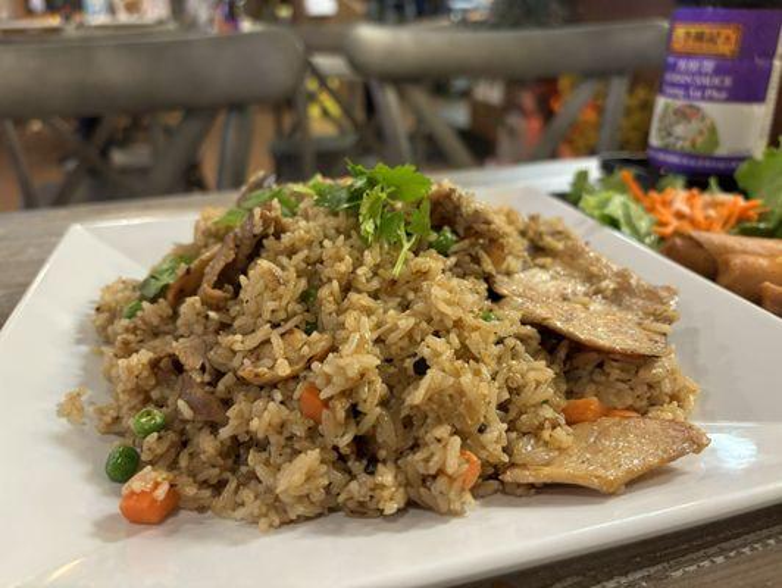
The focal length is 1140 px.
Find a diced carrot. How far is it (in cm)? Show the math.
Pixel: (149, 506)
Endpoints: (119, 510), (178, 502)
Apparent size = √((178 − 119)² + (510 − 502)²) = 60 px
True size ≈ 1.4 cm
Depth = focal length × true size / apparent size = 1140 × 1.4 / 60 = 26.6 cm
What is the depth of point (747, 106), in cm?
44.6
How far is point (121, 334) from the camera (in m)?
0.329
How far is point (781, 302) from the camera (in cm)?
34.9
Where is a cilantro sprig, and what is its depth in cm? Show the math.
Pixel: (382, 205)
Endpoints: (313, 180), (431, 227)
Apparent size = √((431 − 313)² + (227 − 180)²) = 127 px
True size ≈ 3.6 cm
Depth = focal length × true size / apparent size = 1140 × 3.6 / 127 = 32.3 cm
